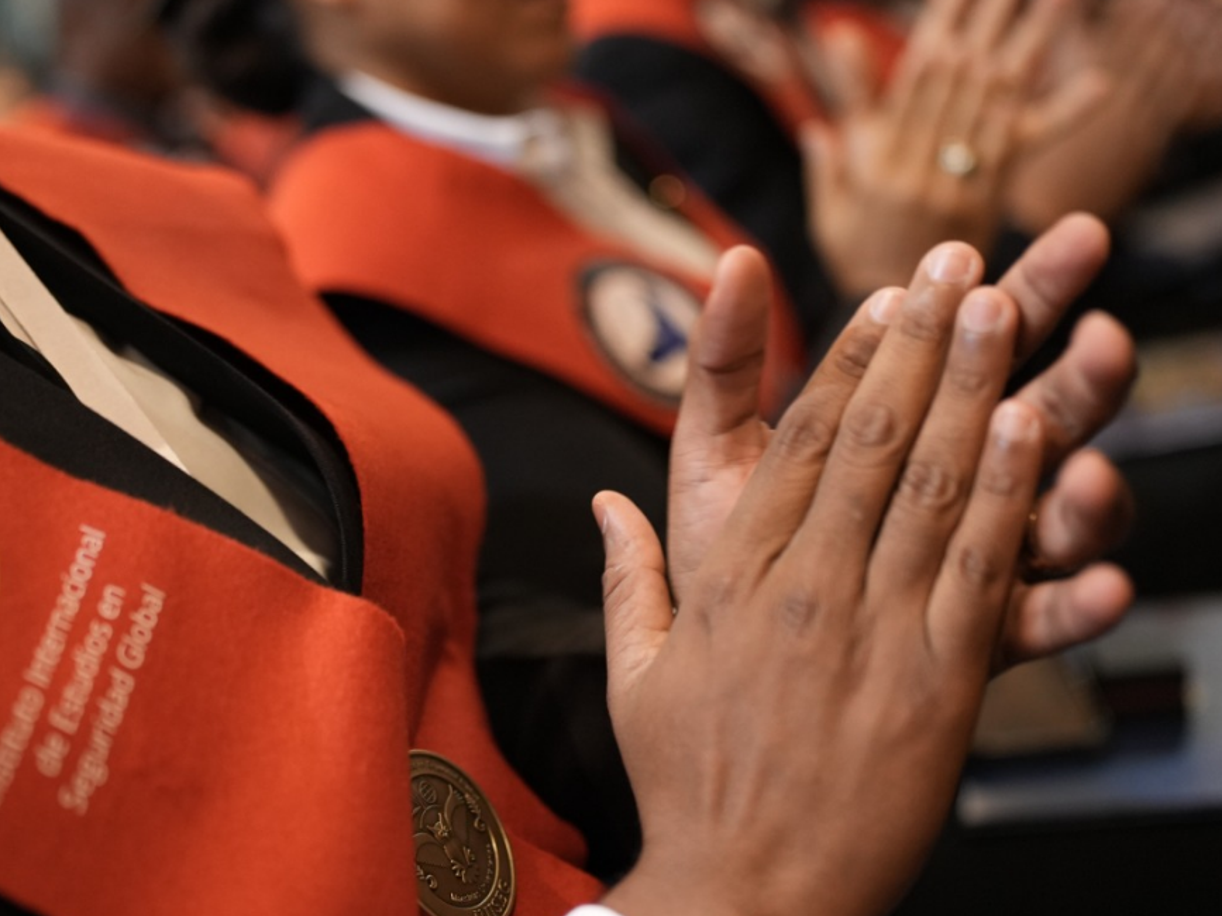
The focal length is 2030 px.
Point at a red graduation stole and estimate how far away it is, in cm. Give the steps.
Location: (506, 268)
Edges: (279, 174), (795, 379)
Apparent size = sqrt((795 - 279)^2 + (379 - 174)^2) = 555 px
Actual size: about 27.4 cm
Distance from the camera = focal length * actual size / apparent size = 2030 * 27.4 / 555 = 100.2 cm
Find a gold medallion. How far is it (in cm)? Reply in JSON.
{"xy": [460, 851], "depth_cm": 63.9}
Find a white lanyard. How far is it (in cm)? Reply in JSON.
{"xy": [10, 278], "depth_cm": 68.8}
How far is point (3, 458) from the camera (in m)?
0.59
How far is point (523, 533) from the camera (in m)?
0.85
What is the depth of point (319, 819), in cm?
58.3
